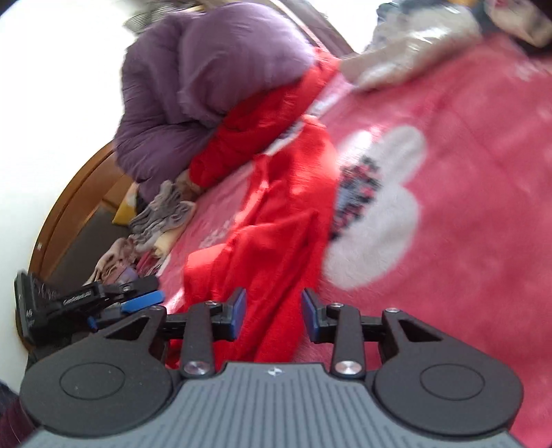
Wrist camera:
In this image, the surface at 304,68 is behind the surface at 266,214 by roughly 12.7 in.
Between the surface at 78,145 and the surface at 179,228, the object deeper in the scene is the surface at 78,145.
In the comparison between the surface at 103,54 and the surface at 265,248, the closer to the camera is the surface at 265,248.
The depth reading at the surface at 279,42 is 23.3 in.
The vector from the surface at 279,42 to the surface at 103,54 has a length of 65.1 in.
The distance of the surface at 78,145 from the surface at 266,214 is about 59.0 in.
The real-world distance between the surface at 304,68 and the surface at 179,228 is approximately 22.9 in.
